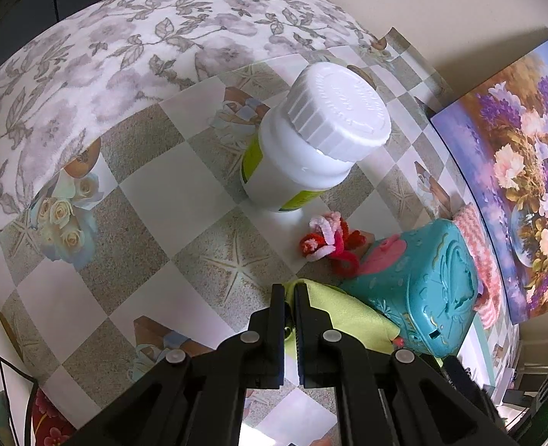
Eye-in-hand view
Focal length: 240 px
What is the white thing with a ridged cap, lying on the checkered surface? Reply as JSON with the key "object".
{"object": "bottle"}

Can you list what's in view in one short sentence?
I can see a white bottle, a small red-and-white item, a teal container, a lime-green cloth, a pink-and-white patterned cloth, floral-patterned material and the dark gripper on a checkered surface.

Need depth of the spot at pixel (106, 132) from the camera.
Approximately 14.3 centimetres.

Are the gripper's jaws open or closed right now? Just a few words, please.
Closed, or nearly so

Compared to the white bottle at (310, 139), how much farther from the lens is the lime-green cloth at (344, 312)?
Approximately 3.4 centimetres.

